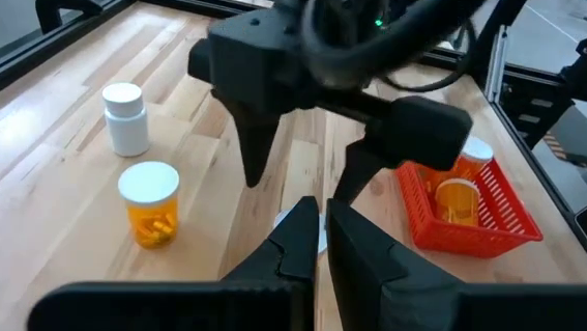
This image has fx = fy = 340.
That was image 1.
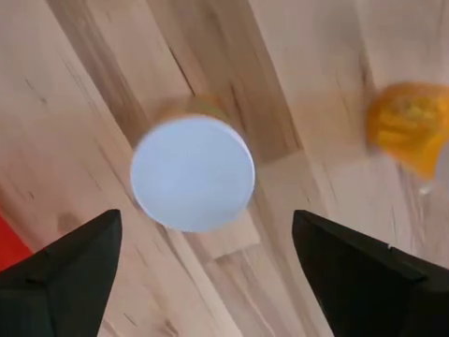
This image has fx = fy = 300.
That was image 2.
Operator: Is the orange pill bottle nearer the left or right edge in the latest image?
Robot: Right.
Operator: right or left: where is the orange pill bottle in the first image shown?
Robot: Left.
